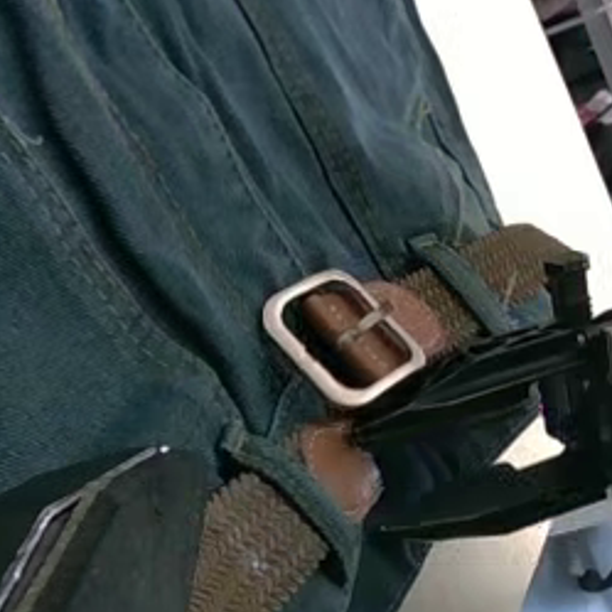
[request] Tell me if the buckle would slide into a 30 millimetres opening without touching the sides.
[reply] No.
[request] please estimate depth for the buckle
(in mm) Number only.
[reply] 269
